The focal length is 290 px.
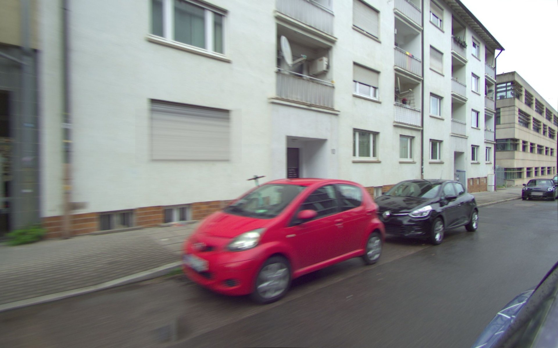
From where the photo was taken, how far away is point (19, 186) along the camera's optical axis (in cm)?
545

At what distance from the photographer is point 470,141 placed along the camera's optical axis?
2198 cm

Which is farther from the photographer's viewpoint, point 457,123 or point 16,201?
point 457,123

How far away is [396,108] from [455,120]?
8083mm

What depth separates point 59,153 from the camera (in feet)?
19.0

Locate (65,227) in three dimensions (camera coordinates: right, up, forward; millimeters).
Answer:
(-4182, -1092, 5762)

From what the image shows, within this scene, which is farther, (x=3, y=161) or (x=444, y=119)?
(x=444, y=119)

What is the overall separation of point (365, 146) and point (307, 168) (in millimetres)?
3471

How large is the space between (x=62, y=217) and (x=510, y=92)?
2168 inches

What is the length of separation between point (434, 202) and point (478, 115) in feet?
72.3

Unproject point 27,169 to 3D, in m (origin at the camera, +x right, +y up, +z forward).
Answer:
(-4.69, 0.02, 5.45)

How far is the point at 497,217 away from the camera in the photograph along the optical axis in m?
10.4

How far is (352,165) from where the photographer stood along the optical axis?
12249 millimetres

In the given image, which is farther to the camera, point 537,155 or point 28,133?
point 537,155

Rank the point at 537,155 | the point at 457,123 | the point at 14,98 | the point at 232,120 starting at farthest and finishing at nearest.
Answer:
the point at 537,155 → the point at 457,123 → the point at 232,120 → the point at 14,98

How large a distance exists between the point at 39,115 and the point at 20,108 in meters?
0.29

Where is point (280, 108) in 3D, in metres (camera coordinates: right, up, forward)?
(0.15, 1.98, 9.51)

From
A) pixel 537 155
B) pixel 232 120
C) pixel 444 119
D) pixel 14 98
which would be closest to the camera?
pixel 14 98

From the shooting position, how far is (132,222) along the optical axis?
22.3 ft

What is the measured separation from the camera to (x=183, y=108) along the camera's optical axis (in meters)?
7.54

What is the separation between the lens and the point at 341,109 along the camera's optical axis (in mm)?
11762

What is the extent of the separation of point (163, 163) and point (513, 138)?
52.0 metres

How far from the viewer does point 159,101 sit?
7.16 meters
